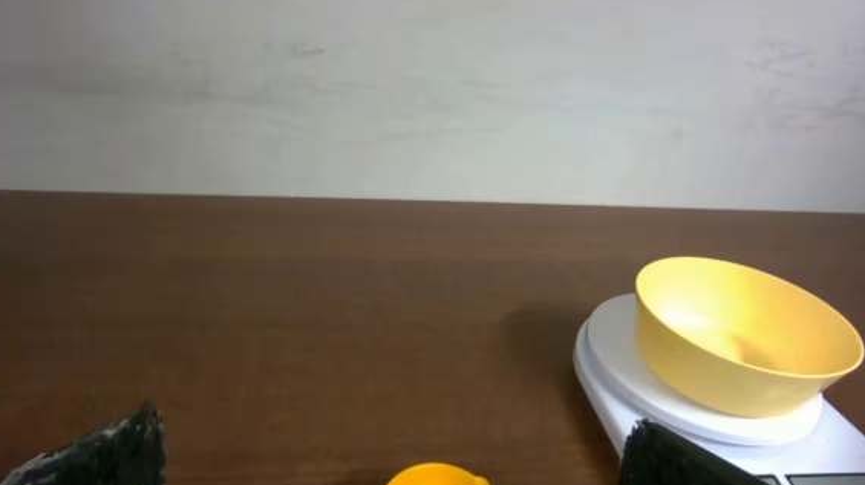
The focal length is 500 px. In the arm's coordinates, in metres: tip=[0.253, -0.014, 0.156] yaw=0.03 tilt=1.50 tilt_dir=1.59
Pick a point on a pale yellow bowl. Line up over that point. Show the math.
Pale yellow bowl: pixel (746, 343)
Spot straight below the gripper: below the image
Offset right in the image ≈ 0.241 m
Offset up in the image ≈ 0.200 m
Image right, in the arm's axes = (cos(yaw), sin(yaw)) = (cos(0.03), sin(0.03)) = (1.000, 0.030)
Image up, in the arm's axes = (-sin(yaw), cos(yaw)) = (-0.030, 1.000)
Move = offset right × image right + offset up × image up = 0.241 × (1.000, 0.030) + 0.200 × (-0.030, 1.000) = (0.235, 0.207) m
Target = tip + move = (0.253, -0.014) + (0.235, 0.207) = (0.488, 0.193) m
Distance to move = √(0.235² + 0.207²) = 0.313 m
Lined up already (within 0.02 m)? 0.313 ≥ 0.02, so no
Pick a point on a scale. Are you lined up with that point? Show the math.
Scale: pixel (801, 450)
Spot straight below the gripper: below the image
Offset right in the image ≈ 0.239 m
Offset up in the image ≈ 0.128 m
Image right, in the arm's axes = (cos(yaw), sin(yaw)) = (cos(0.03), sin(0.03)) = (1.000, 0.030)
Image up, in the arm's axes = (-sin(yaw), cos(yaw)) = (-0.030, 1.000)
Move = offset right × image right + offset up × image up = 0.239 × (1.000, 0.030) + 0.128 × (-0.030, 1.000) = (0.235, 0.135) m
Target = tip + move = (0.253, -0.014) + (0.235, 0.135) = (0.488, 0.121) m
Distance to move = √(0.235² + 0.135²) = 0.271 m
Lined up (within 0.02 m)? 0.271 ≥ 0.02, so no
